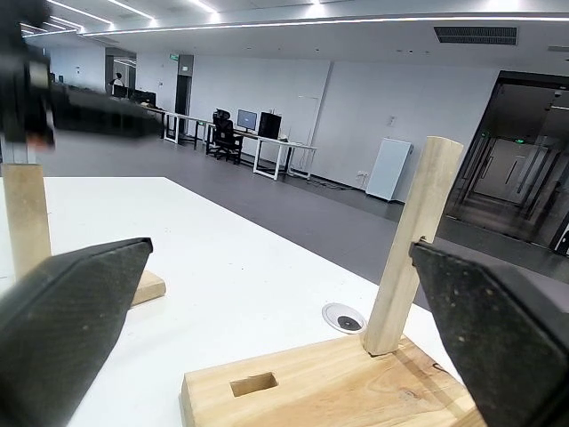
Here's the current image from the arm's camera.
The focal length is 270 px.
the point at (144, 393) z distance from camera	200 mm
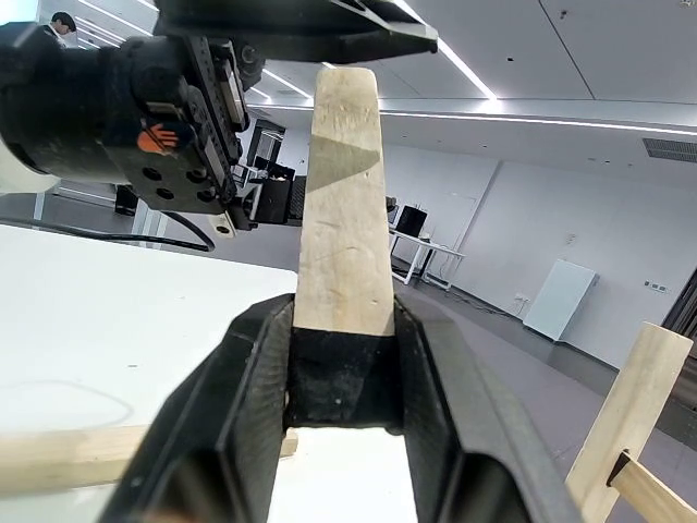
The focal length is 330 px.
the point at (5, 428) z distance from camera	227 mm
